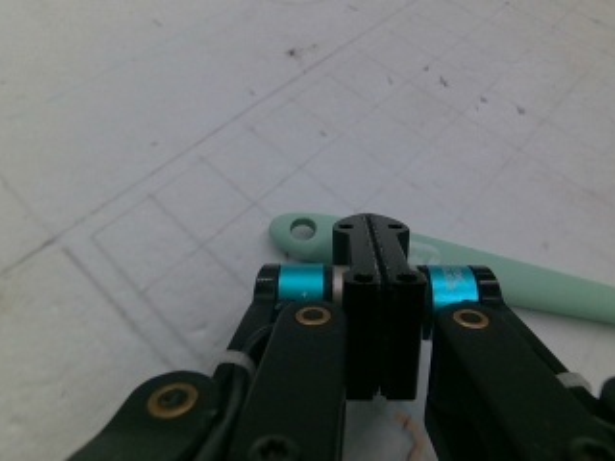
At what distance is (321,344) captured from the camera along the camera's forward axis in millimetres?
61

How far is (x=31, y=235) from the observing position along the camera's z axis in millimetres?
112

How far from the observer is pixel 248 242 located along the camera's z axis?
0.372 feet

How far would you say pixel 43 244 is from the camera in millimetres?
111

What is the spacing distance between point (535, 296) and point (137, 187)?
110mm

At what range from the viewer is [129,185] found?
122mm

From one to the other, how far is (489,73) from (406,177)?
0.067 metres

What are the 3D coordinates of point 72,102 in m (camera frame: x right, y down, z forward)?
(-0.077, -0.042, 0.139)

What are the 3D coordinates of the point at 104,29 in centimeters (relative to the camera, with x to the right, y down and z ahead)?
(-7.8, -7.7, 16.2)

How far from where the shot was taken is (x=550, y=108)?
0.488ft

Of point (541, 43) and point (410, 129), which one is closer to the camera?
point (410, 129)

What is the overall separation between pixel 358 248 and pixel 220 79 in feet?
0.317

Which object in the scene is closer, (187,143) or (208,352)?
(208,352)

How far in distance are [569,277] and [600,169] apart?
4.8 cm

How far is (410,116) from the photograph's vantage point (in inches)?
5.64

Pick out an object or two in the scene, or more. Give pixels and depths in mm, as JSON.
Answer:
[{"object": "handle", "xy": [571, 292], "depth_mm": 106}]

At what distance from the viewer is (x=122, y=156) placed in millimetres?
128

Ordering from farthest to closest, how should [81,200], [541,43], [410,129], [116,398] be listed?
1. [541,43]
2. [410,129]
3. [81,200]
4. [116,398]
